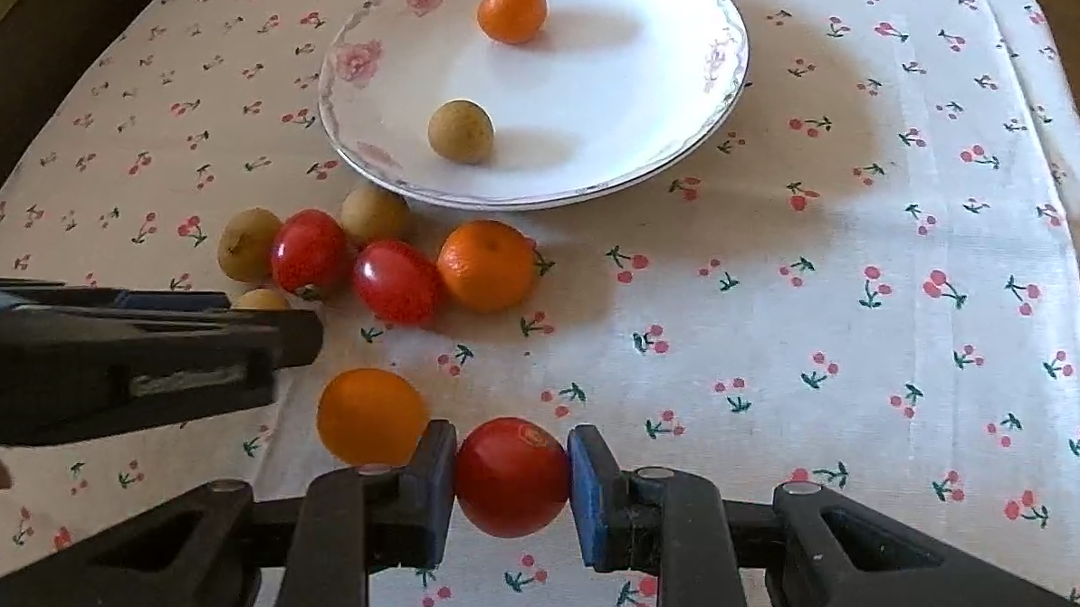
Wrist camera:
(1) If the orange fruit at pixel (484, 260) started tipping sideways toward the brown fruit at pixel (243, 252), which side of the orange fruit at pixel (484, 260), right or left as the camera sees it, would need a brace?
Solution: left
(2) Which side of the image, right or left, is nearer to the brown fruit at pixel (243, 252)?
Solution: left
